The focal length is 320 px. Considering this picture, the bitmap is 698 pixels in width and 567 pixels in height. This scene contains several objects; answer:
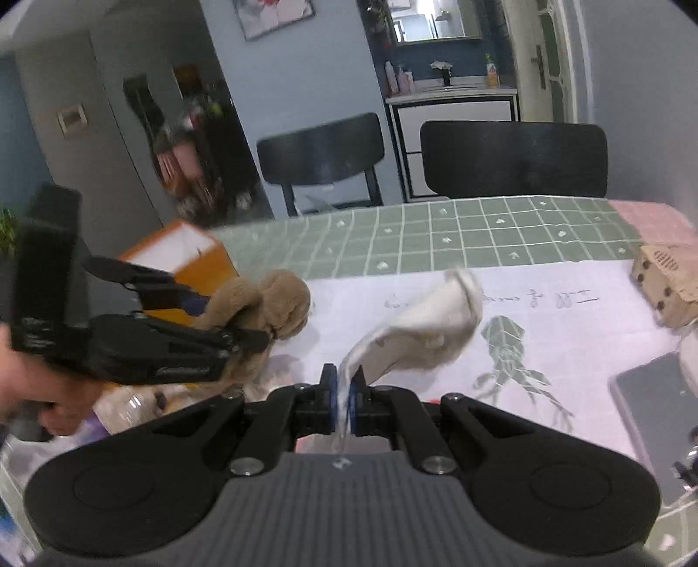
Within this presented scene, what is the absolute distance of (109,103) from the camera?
1.846m

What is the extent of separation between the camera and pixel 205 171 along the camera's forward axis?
278.2 centimetres

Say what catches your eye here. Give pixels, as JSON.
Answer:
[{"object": "dark tablet", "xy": [654, 406]}, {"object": "wooden block", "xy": [662, 283]}]

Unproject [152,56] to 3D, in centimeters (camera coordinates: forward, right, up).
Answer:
(213.6, -187.8, 233.2)

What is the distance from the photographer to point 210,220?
2847 mm

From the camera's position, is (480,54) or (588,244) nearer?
(588,244)

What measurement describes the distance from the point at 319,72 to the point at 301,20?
0.354 m

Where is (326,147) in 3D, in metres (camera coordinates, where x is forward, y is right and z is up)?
(0.946, -0.058, 0.459)

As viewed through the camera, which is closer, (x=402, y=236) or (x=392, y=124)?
(x=402, y=236)

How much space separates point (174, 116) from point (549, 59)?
10.426 feet

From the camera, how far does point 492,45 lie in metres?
1.553

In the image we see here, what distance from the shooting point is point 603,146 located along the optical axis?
0.454 m

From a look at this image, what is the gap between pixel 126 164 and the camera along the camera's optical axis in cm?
215.1

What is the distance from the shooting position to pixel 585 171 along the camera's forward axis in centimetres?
49.0

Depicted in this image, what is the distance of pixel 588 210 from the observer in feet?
1.470

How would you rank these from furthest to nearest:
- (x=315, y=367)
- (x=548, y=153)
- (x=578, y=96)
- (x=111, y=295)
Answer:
(x=578, y=96) > (x=548, y=153) > (x=315, y=367) > (x=111, y=295)

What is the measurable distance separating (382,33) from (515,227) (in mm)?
2005

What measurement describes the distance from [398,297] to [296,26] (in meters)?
1.839
